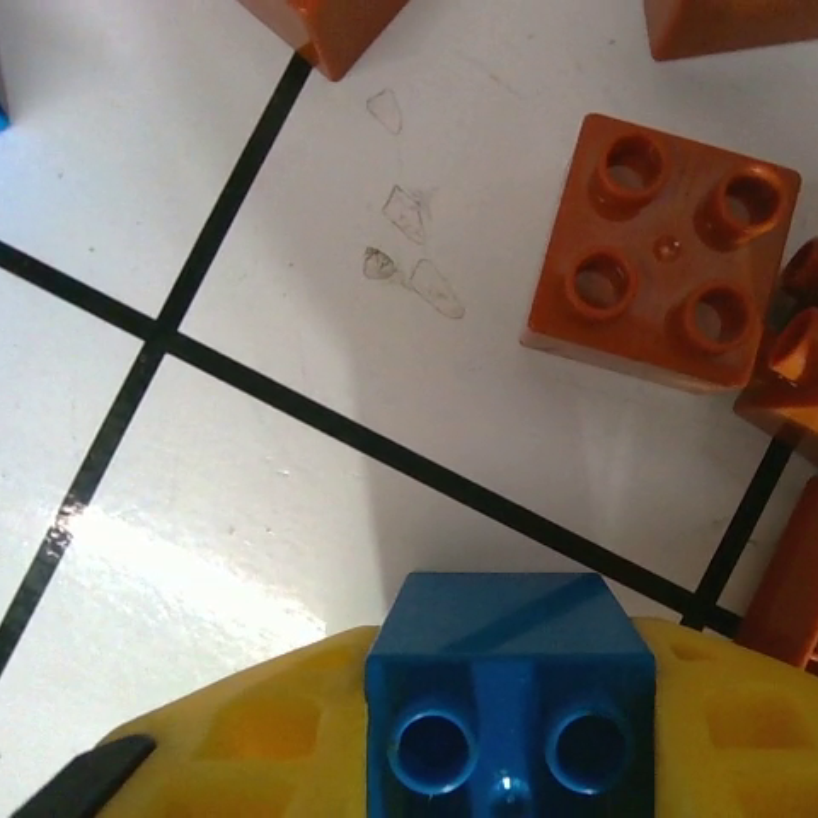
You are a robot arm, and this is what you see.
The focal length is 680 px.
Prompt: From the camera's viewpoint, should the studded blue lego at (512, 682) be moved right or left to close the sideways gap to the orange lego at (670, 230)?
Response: Right

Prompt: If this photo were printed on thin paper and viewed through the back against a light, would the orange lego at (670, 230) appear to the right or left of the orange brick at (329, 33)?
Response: Left

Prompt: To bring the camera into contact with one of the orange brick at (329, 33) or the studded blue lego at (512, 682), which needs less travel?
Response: The studded blue lego

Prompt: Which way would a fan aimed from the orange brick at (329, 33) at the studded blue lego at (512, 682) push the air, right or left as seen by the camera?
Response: Right

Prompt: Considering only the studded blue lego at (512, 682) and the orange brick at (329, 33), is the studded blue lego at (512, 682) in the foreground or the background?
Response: The foreground

